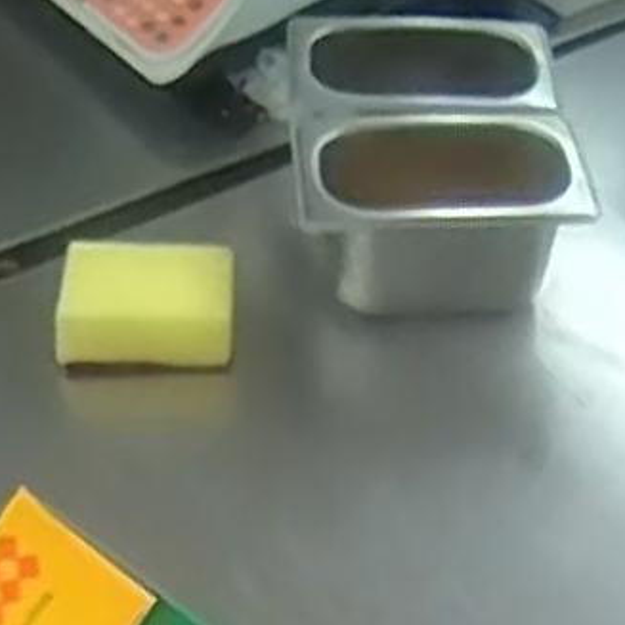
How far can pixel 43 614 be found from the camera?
415 millimetres

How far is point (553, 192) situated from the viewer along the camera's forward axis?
880 mm

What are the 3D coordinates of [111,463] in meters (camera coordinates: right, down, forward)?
(-0.113, 0.086, 0.814)

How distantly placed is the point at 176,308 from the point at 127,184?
260mm

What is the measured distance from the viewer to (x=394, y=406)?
84.8 cm

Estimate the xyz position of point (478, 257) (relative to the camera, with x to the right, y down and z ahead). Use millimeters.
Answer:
(102, -34, 856)

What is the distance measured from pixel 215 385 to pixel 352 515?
138 mm

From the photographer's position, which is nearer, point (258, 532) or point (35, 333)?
point (258, 532)

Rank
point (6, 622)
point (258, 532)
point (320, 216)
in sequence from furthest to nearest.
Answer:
point (320, 216) → point (258, 532) → point (6, 622)

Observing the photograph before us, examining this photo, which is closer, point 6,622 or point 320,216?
point 6,622

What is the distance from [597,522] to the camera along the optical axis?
785mm

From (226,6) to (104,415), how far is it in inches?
14.36

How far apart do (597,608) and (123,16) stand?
0.604 m

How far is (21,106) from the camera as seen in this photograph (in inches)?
46.25

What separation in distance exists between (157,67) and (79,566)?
70.7cm

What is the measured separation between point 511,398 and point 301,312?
0.554 ft

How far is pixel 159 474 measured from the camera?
80.7 centimetres

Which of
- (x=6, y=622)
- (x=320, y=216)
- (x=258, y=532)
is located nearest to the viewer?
(x=6, y=622)

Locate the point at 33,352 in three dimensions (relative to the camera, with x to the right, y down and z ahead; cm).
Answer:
(-17.6, 2.5, 91.2)

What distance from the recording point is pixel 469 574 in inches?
29.16

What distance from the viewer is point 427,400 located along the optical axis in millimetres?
851

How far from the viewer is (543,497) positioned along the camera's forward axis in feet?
2.591
